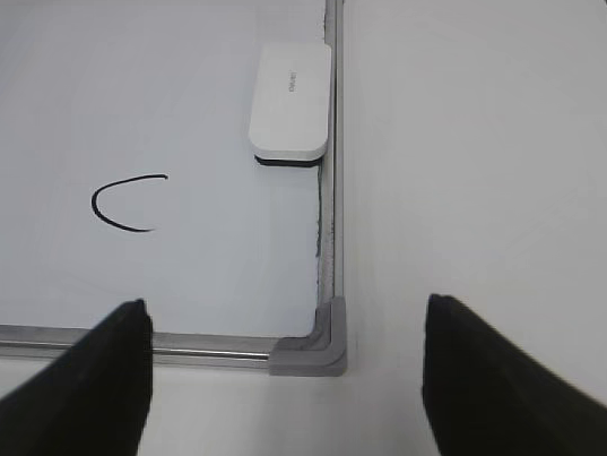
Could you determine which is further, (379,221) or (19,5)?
(19,5)

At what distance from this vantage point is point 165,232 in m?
0.392

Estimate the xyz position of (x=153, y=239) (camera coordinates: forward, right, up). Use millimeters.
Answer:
(389, -106, -8)

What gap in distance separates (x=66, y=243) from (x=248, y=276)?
0.132 meters

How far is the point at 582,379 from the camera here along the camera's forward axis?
0.336 meters

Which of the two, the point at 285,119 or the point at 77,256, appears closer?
the point at 77,256

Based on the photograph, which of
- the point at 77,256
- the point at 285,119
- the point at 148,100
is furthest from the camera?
the point at 148,100

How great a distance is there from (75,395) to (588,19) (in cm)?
60.0

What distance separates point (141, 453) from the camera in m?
0.312

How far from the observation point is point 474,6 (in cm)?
55.8

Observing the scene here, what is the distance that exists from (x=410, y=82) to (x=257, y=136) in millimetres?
162

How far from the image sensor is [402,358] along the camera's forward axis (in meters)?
0.344

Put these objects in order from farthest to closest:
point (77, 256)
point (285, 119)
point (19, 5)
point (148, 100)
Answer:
1. point (19, 5)
2. point (148, 100)
3. point (285, 119)
4. point (77, 256)

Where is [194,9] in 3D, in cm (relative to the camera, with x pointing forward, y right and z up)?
(54.9, -10.8, 21.7)

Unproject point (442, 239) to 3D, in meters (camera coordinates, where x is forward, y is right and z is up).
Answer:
(0.395, 0.098, -0.008)

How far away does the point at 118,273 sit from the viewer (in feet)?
1.222

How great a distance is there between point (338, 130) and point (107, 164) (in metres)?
0.185

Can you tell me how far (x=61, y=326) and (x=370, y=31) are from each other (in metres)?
0.382

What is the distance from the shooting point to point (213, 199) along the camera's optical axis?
1.339ft

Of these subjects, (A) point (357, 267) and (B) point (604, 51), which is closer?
(A) point (357, 267)

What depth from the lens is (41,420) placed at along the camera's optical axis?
0.074 m

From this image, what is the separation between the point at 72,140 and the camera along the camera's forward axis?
17.52 inches

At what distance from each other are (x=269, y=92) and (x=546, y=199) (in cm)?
22.6
